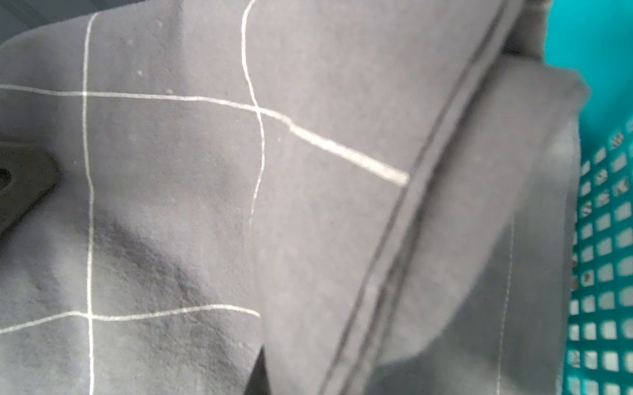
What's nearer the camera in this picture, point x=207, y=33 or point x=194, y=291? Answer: Point x=207, y=33.
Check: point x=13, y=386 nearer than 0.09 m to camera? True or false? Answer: False.
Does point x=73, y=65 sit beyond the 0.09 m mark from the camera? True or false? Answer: True.
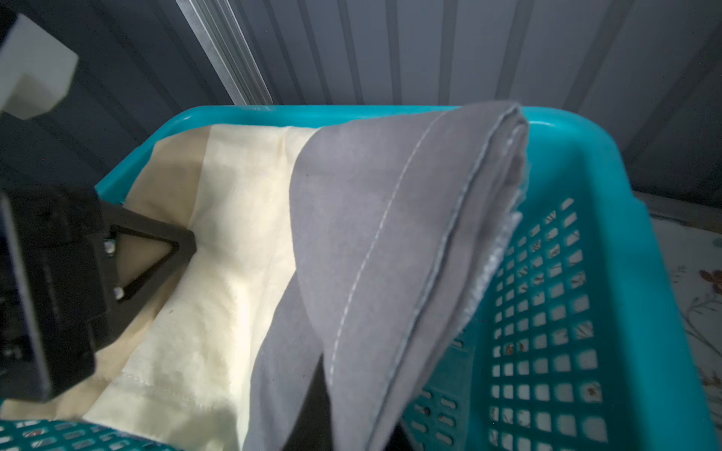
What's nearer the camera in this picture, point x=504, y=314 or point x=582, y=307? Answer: Point x=582, y=307.
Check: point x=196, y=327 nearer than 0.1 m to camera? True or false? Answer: False.
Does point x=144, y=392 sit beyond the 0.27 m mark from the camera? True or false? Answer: False.
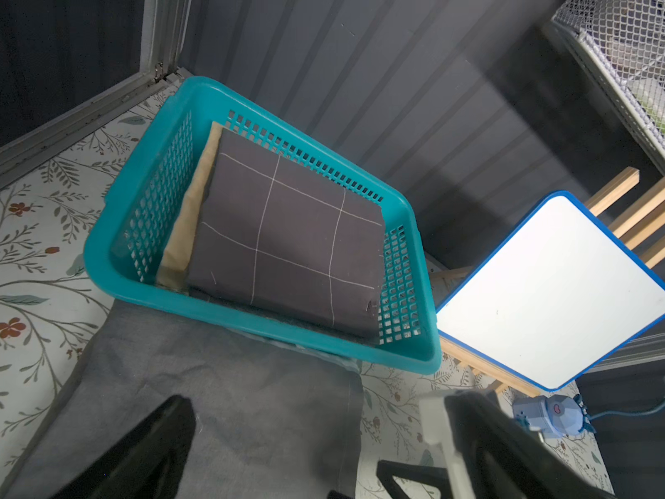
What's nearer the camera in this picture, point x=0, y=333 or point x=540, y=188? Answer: Point x=0, y=333.
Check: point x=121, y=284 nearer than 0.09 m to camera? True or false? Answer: False.
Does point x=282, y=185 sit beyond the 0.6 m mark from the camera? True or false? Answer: False.
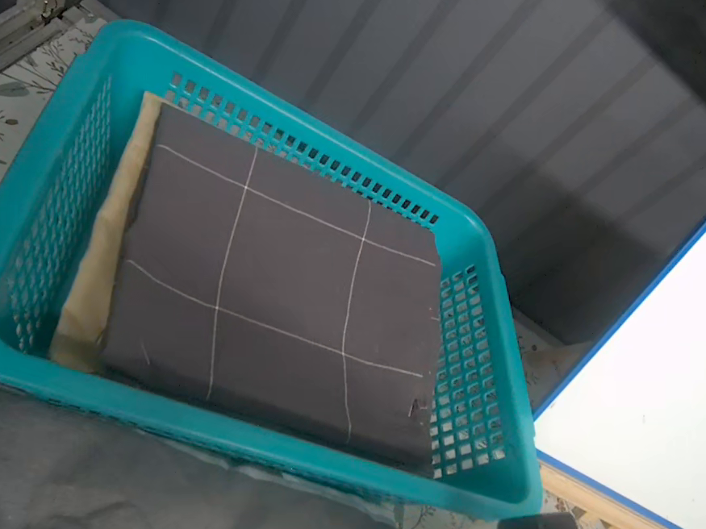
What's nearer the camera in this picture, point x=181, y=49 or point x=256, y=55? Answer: Point x=181, y=49.
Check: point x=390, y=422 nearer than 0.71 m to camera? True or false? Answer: True.
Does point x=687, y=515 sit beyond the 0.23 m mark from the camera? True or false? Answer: True.
